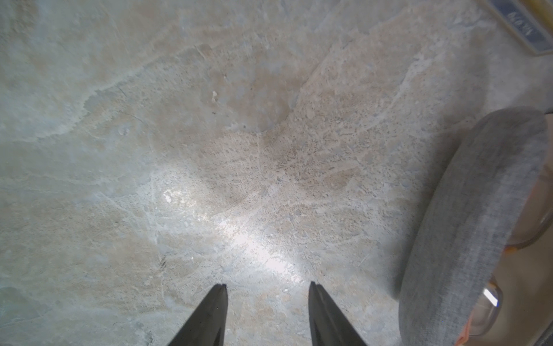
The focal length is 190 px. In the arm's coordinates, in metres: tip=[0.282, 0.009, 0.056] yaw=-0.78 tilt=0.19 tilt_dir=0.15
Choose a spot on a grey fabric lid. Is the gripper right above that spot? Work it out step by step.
Grey fabric lid: pixel (490, 176)
Spot straight below the gripper: (261, 233)
Offset right in the image ≈ 0.137 m
Offset up in the image ≈ 0.044 m
Image right, in the arm's axes = (cos(yaw), sin(yaw)) = (cos(-0.78), sin(-0.78)) = (0.711, -0.703)
Image up, in the arm's axes = (-sin(yaw), cos(yaw)) = (0.703, 0.711)
Move = offset right × image right + offset up × image up = 0.137 × (0.711, -0.703) + 0.044 × (0.703, 0.711) = (0.128, -0.065) m
Target = tip + move = (0.282, 0.009) + (0.128, -0.065) = (0.410, -0.056) m
Length of the move = √(0.128² + (-0.065)²) = 0.144 m
Lined up (within 0.02 m)? 0.144 ≥ 0.02, so no
